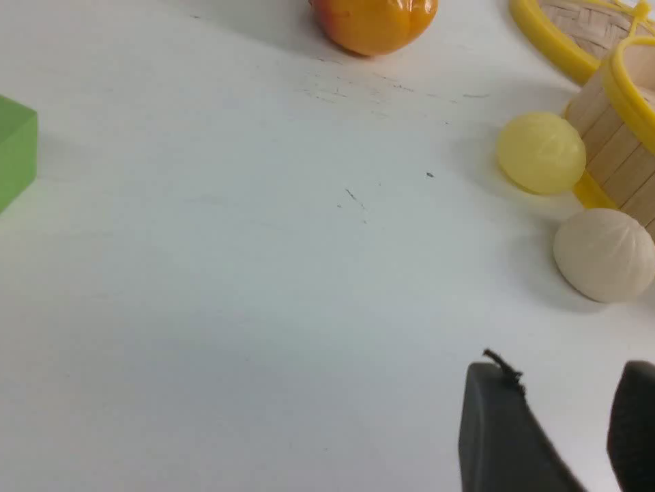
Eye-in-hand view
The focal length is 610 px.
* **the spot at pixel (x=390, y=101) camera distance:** 15 inches
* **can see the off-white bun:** yes
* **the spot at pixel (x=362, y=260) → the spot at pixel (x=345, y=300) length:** 1 inch
